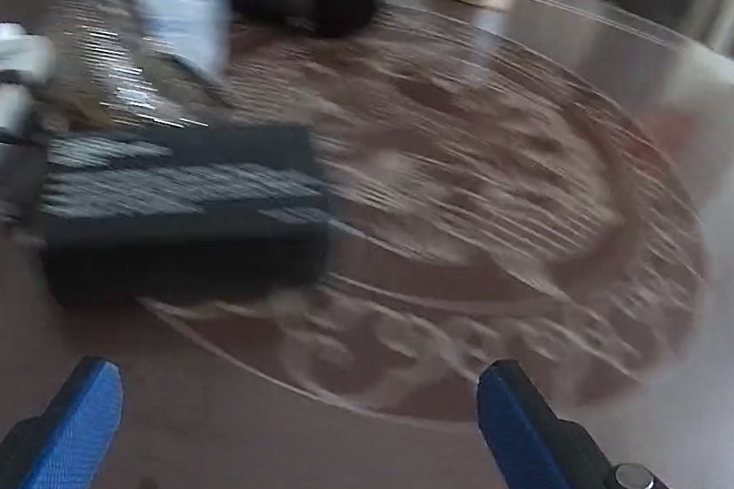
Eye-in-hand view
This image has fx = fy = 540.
The actual length of the black box near <186, 215> is close to 99 mm.
The black box near <186, 215> lies at roughly 175 mm from the camera.
A gripper closing on the black box near <186, 215> needs an opening of about 66 mm.
